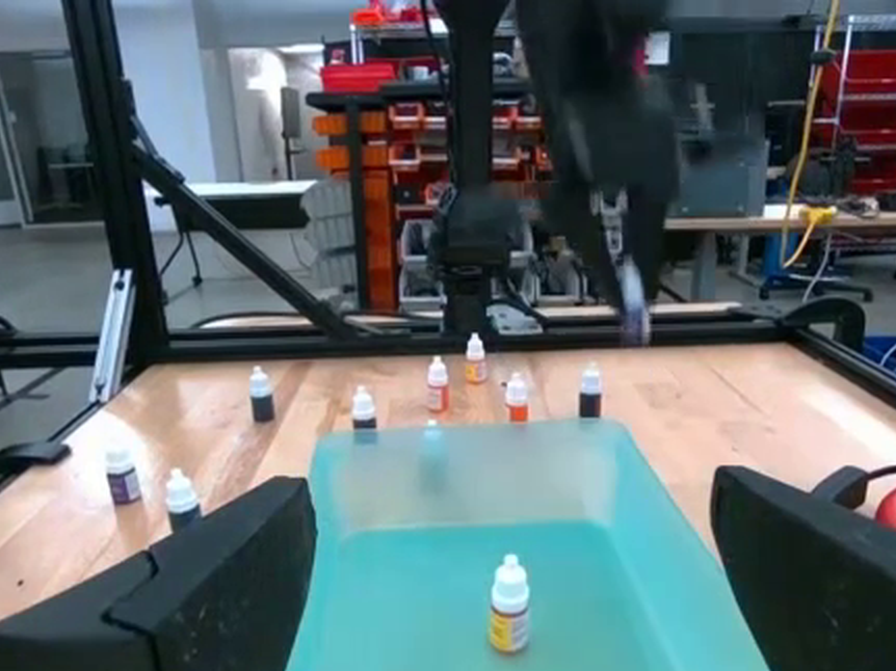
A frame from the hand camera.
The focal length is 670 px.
Question: Check: the white cap located at column 183, row 499 lies to the left of the end effector? (yes/no)
Answer: Yes.

Question: In the wrist cam, what up/down offset separates the end effector's pointing axis from the white cap located at column 183, row 499 in centimetres? No need to be exact.
Answer: Down 16 cm.

Question: Does the TCP fall short of the white cap located at column 183, row 499 after 50 cm along its heading? (yes/no)
Answer: No.

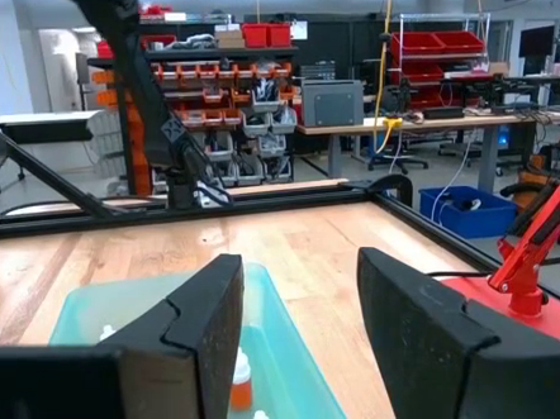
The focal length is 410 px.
Question: Check: the bottle located at column 243, row 391 lies to the left of the end effector? (yes/no)
Answer: Yes.

Question: In the wrist cam, what up/down offset separates the end effector's pointing axis from the bottle located at column 243, row 391 in centimetres? No need to be exact.
Answer: Down 20 cm.

Question: Does the TCP fall short of the bottle located at column 243, row 391 after 19 cm along its heading? (yes/no)
Answer: No.

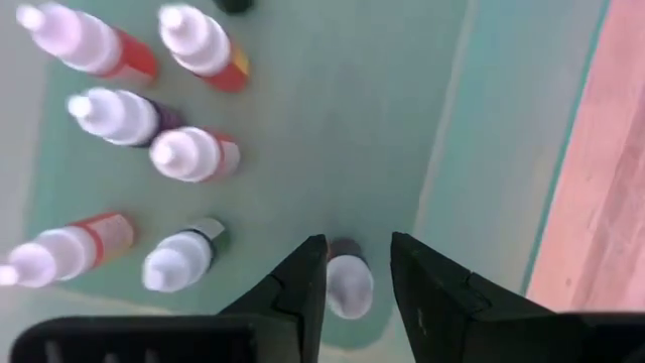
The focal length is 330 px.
Question: In the wrist cam, what up/down offset separates the end effector's pointing axis from the white cap located at column 350, row 280 in centimetres? No need to be exact.
Answer: Down 1 cm.

